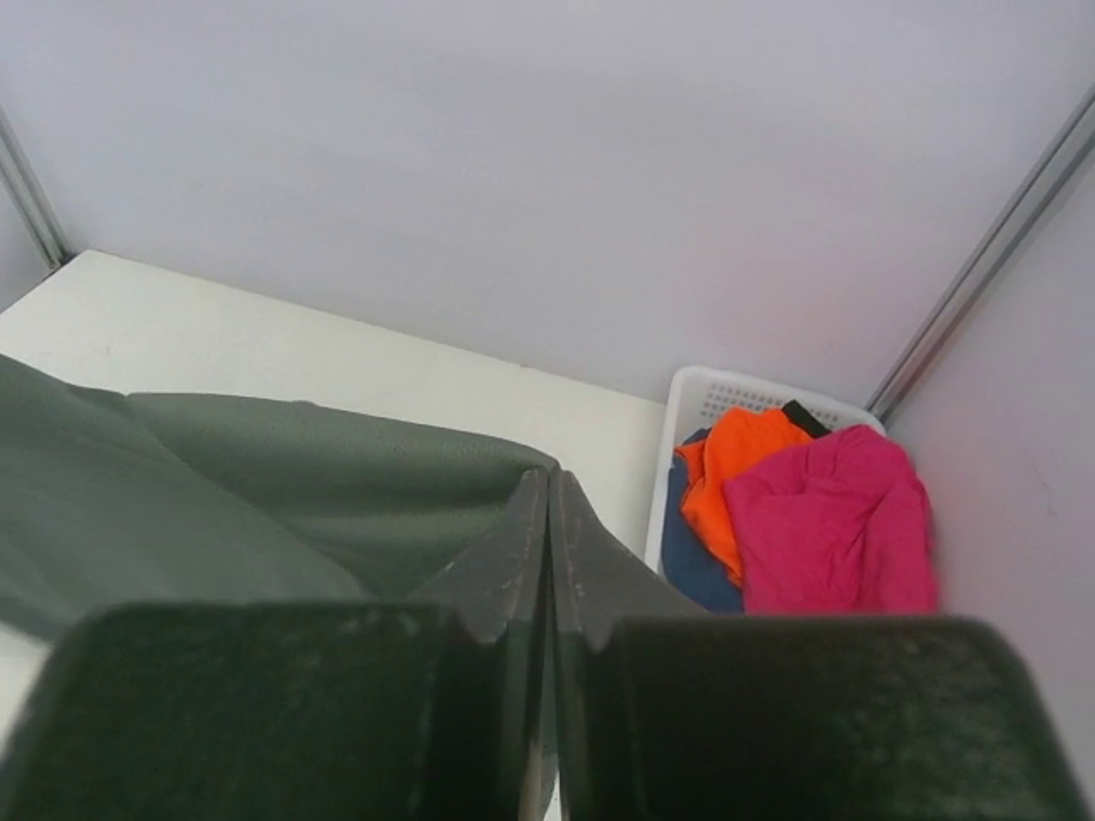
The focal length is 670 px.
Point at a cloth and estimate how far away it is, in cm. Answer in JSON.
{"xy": [830, 513], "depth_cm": 69.8}
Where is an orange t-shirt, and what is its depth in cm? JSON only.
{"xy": [743, 437], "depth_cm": 78.0}
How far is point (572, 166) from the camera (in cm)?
71.7
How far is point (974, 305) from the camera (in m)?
0.691
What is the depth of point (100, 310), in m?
0.925
